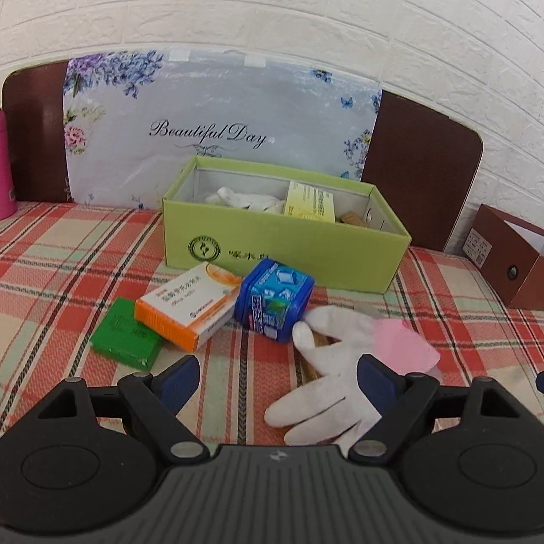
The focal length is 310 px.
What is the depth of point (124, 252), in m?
0.36
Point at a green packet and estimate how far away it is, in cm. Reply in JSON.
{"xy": [127, 335], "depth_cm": 24.6}
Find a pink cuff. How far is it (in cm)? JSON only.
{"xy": [402, 346], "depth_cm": 26.3}
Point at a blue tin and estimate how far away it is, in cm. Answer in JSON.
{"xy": [274, 299], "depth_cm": 26.9}
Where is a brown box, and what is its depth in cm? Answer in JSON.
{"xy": [529, 268], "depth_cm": 36.7}
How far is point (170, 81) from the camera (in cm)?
34.9
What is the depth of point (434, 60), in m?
0.35
